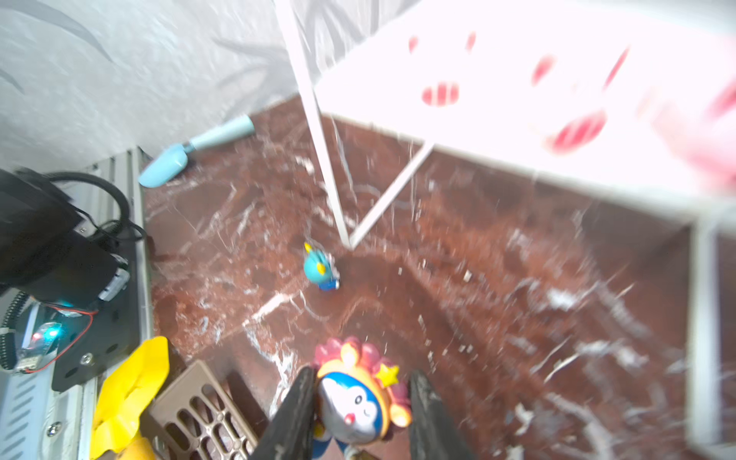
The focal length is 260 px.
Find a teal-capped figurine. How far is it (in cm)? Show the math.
Location: (320, 270)
Edge pixels: (303, 266), (334, 266)
Apparent size = 334 − 303 = 31 px
Actual size ≈ 2.8 cm
Depth = focal length × actual size ÷ apparent size = 260 × 2.8 ÷ 31 = 23.5 cm
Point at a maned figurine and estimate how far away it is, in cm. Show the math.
Location: (361, 393)
Edge pixels: (317, 397), (408, 397)
Apparent size = 408 − 317 = 91 px
Actual size ≈ 3.0 cm
Depth = focal length × actual size ÷ apparent size = 260 × 3.0 ÷ 91 = 8.6 cm
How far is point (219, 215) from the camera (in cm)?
35.5
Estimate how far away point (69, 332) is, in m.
0.266
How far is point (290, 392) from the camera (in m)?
0.080
